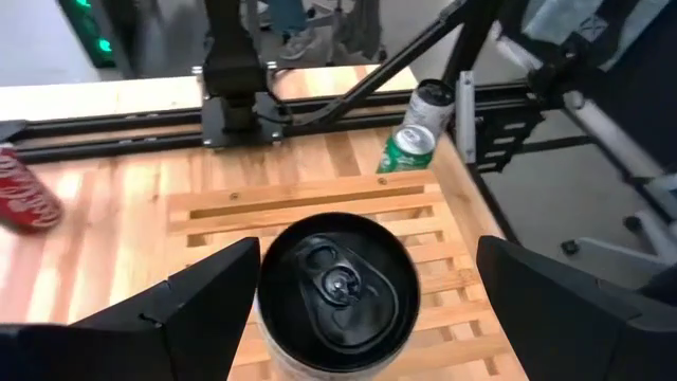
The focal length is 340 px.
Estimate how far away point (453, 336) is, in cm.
26.6
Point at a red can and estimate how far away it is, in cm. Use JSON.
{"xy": [32, 212], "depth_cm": 41.7}
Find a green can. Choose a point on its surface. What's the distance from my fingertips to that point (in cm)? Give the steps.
Where the fingertips would meet: at (372, 253), depth ≈ 11.0 cm
Green can: at (409, 146), depth ≈ 43.5 cm
Ahead = object depth - fingertip depth = 43.5 - 11.0 = 32.5 cm
Right of the fingertips ≈ 7.8 cm
Down from the fingertips ≈ -7.8 cm
Total distance = sqrt(ahead^2 + right^2 + down^2) = sqrt(32.5^2 + 7.8^2 + (-7.8)^2) = 34.3 cm
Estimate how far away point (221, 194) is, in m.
0.315
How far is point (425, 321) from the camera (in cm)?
26.9
